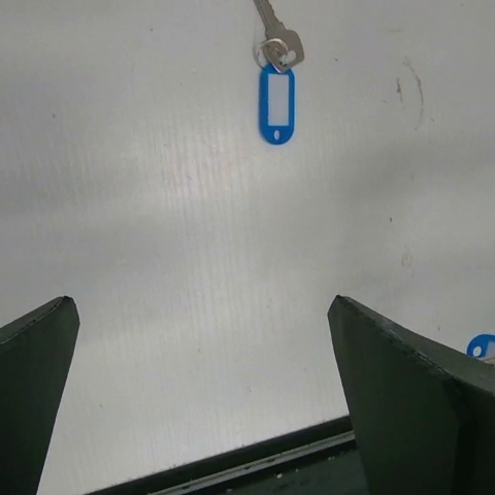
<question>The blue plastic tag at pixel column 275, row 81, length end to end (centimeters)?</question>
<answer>About 4.4 centimeters.</answer>
